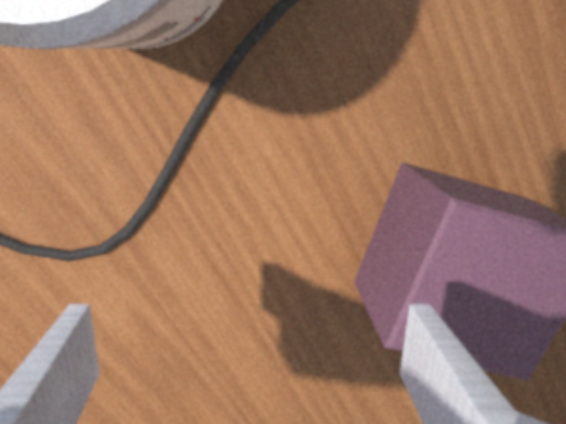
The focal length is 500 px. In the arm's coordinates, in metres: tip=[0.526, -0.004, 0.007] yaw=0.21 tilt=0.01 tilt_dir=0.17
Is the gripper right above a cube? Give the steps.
Cube: at (475, 267)
Where the gripper would land: (246, 224)
Error right in the image: about 0.074 m
Error up in the image: about 0.004 m
Image right, in the arm's axes = (cos(yaw), sin(yaw)) = (cos(0.21), sin(0.21)) = (0.978, 0.208)
Image up, in the arm's axes = (-sin(yaw), cos(yaw)) = (-0.208, 0.978)
Move = error right * image right + error up * image up = 0.074 * (0.978, 0.208) + 0.004 * (-0.208, 0.978) = (0.072, 0.019) m
New position = tip + move = (0.526, -0.004) + (0.072, 0.019) = (0.598, 0.015) m
Length of the move = sqrt(0.072^2 + 0.019^2) = 0.074 m
Lined up (within 0.02 m)? 0.074 >= 0.02, so no
